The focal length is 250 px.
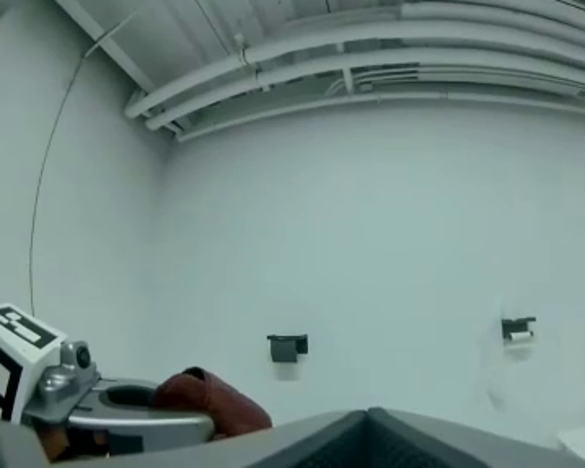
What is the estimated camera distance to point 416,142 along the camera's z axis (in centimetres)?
131.5

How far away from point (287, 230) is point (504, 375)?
137.5 cm

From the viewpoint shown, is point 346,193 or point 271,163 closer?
point 346,193

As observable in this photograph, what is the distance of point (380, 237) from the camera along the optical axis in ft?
3.941

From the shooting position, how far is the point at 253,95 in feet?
6.457

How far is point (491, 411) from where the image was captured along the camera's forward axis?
0.699 meters

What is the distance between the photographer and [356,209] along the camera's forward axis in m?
1.302

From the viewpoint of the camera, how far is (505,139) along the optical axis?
44.18 inches

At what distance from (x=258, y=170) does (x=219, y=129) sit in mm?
601

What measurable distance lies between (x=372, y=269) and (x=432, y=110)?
1110 mm

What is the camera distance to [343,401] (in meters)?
0.998

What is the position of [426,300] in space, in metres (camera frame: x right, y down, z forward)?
(0.624, 0.304, 1.010)

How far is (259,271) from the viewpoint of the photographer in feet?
4.574

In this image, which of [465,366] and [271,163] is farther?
[271,163]

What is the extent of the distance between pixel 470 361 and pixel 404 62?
5.447ft

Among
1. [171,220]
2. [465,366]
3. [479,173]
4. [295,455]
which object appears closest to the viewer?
[295,455]

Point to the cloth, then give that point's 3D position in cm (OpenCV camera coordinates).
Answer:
[212, 398], at (-6.6, 11.6, 16.0)

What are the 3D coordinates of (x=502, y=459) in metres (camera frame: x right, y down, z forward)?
(0.055, 0.062, 0.033)
